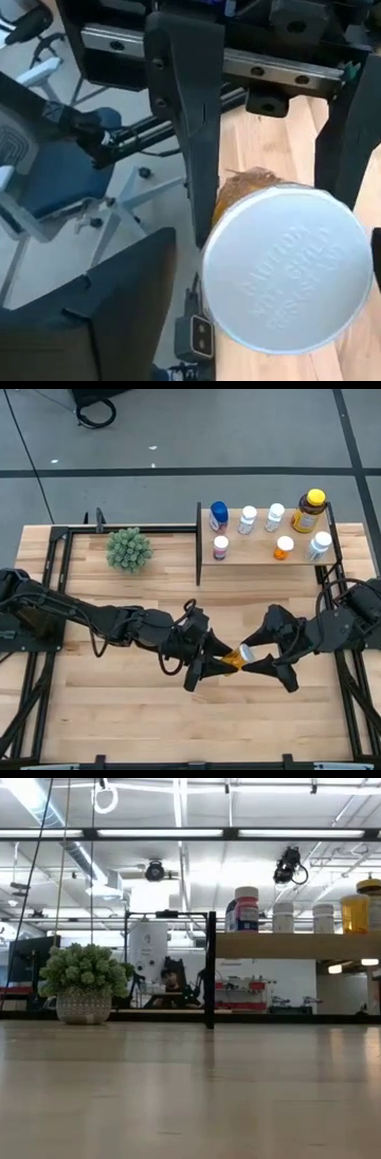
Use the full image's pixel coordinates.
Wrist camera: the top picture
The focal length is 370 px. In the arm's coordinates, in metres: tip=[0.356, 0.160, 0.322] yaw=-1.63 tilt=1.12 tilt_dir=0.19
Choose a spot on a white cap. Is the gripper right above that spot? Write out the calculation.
White cap: pixel (288, 269)
Where the gripper would land: (278, 240)
Gap right in the picture ≈ 0.004 m
Gap up in the picture ≈ -0.012 m
Picture right, in the arm's axes = (cos(yaw), sin(yaw)) = (cos(-1.63), sin(-1.63)) = (-0.059, -0.998)
Picture up, in the arm's axes = (-sin(yaw), cos(yaw)) = (0.998, -0.059)
Move = gap right · picture right + gap up · picture up = 0.004 · (-0.059, -0.998) + (-0.012) · (0.998, -0.059) = (-0.012, -0.003) m
Goal = tip + move = (0.356, 0.160) + (-0.012, -0.003) = (0.344, 0.157) m
Length of the move = √((-0.012)² + (-0.003)²) = 0.012 m
Lined up (within 0.02 m)? 0.012 < 0.02, so yes
